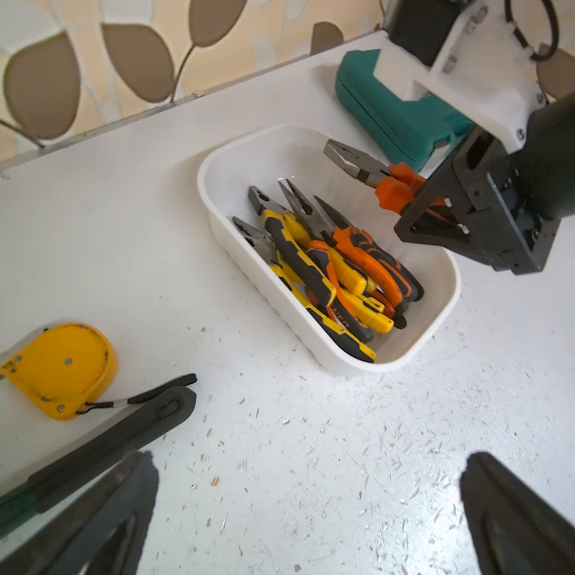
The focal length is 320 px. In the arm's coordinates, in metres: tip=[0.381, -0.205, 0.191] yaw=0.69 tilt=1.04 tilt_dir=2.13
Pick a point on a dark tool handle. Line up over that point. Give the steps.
Dark tool handle: at (166, 410)
Where the gripper would land: (260, 485)
Error right in the image ≈ -0.075 m
Error up in the image ≈ 0.045 m
Image right, in the arm's axes = (cos(yaw), sin(yaw)) = (cos(0.69), sin(0.69)) = (0.771, 0.637)
Image up, in the arm's axes = (-sin(yaw), cos(yaw)) = (-0.637, 0.771)
Move = error right × image right + error up × image up = -0.075 × (0.771, 0.637) + 0.045 × (-0.637, 0.771) = (-0.086, -0.013) m
Target = tip + move = (0.381, -0.205) + (-0.086, -0.013) = (0.295, -0.218) m
Distance to move = √((-0.086)² + (-0.013)²) = 0.087 m
Already lined up (within 0.02 m)? 0.087 ≥ 0.02, so no
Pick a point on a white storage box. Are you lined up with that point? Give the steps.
White storage box: at (281, 152)
Where the gripper would land: (260, 485)
Error right in the image ≈ -0.005 m (as if seen from straight overhead; perspective puts the point's pixel right of the landing spot)
Error up in the image ≈ 0.302 m
Image right, in the arm's axes = (cos(yaw), sin(yaw)) = (cos(0.69), sin(0.69)) = (0.771, 0.637)
Image up, in the arm's axes = (-sin(yaw), cos(yaw)) = (-0.637, 0.771)
Move = error right × image right + error up × image up = -0.005 × (0.771, 0.637) + 0.302 × (-0.637, 0.771) = (-0.196, 0.230) m
Target = tip + move = (0.381, -0.205) + (-0.196, 0.230) = (0.185, 0.025) m
Distance to move = √((-0.196)² + 0.230²) = 0.302 m
Lined up (within 0.02 m)? 0.302 ≥ 0.02, so no
